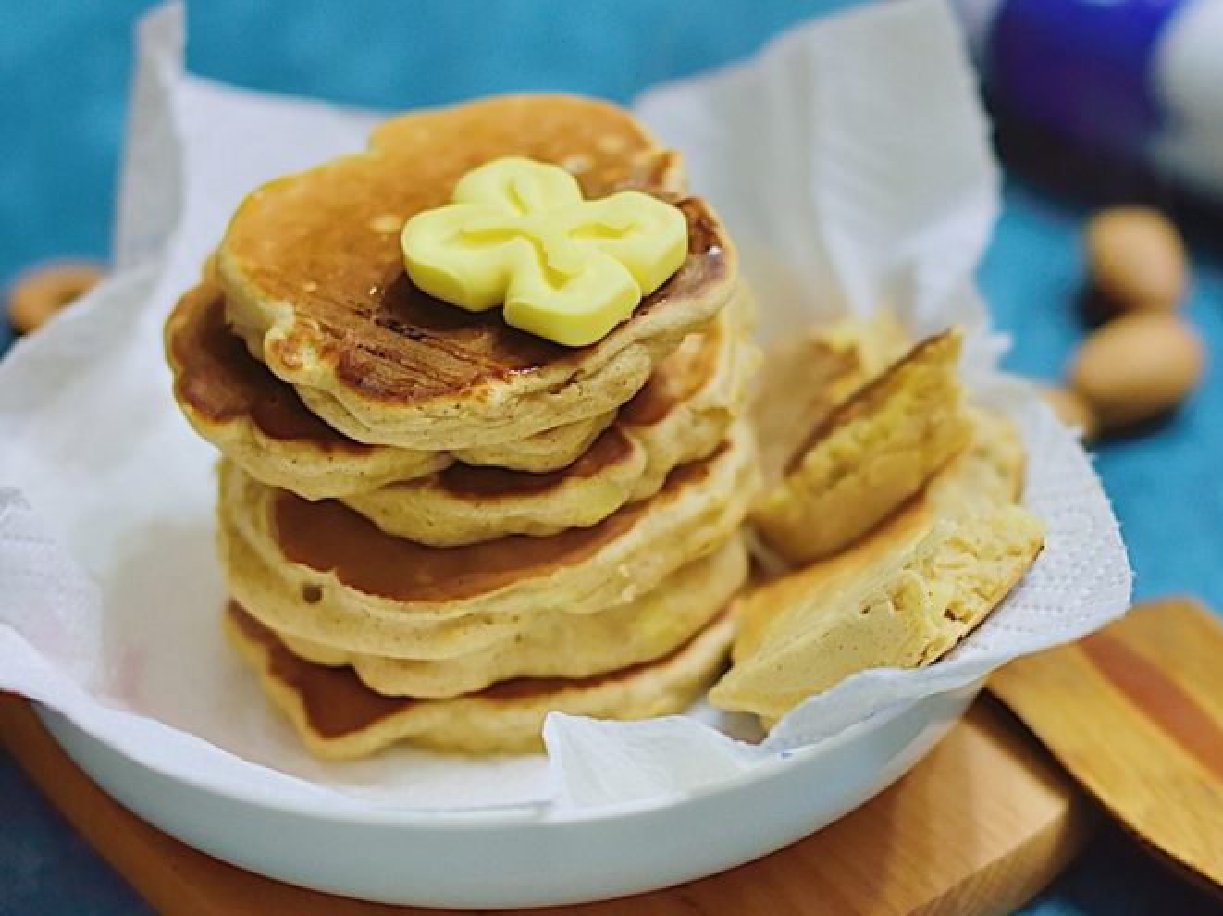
distance camera the pancake at pixel (474, 580)
Round it. -> 44 centimeters
distance camera the golden brown pancake at pixel (370, 467)
Round it. -> 43 centimeters
distance camera the pancake stack
Round it. -> 44 centimeters
distance camera the yellow butter pat
Round it. -> 43 centimeters
